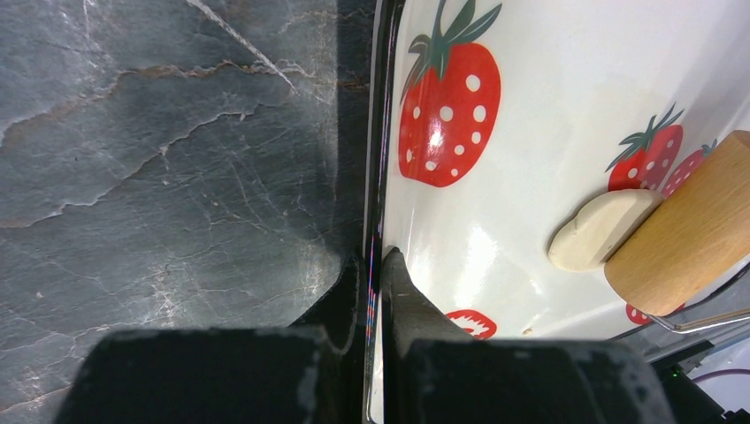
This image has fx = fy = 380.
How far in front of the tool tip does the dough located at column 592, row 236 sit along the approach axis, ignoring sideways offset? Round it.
4 centimetres

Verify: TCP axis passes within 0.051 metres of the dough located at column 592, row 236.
no

